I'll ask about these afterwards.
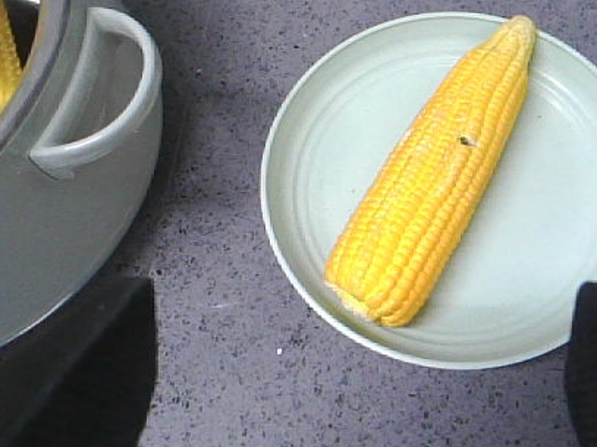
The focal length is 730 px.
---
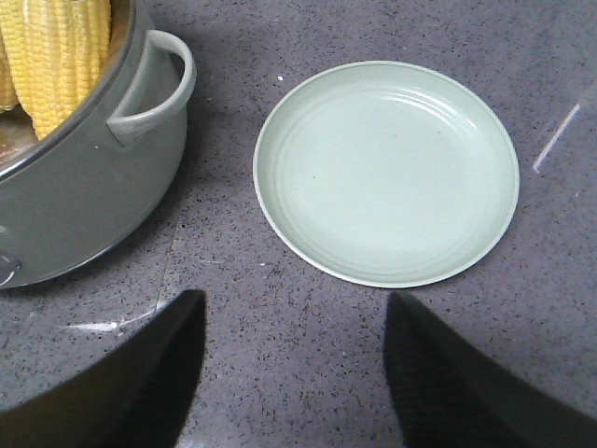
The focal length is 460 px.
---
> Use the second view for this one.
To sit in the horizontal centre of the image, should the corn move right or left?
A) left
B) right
B
